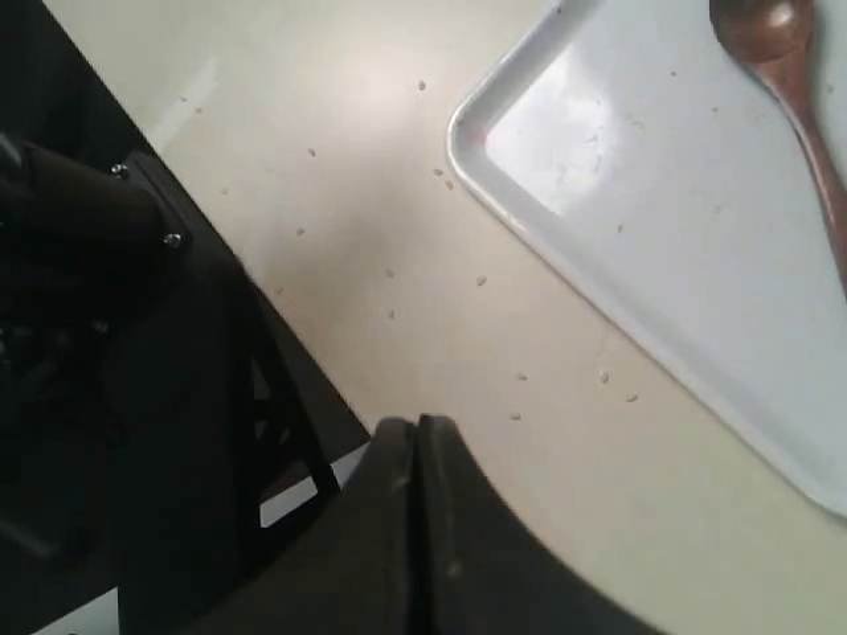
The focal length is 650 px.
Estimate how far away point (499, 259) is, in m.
0.327
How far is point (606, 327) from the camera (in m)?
0.297
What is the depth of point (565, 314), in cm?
30.7
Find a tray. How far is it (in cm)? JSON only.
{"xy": [618, 142], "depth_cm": 31.4}
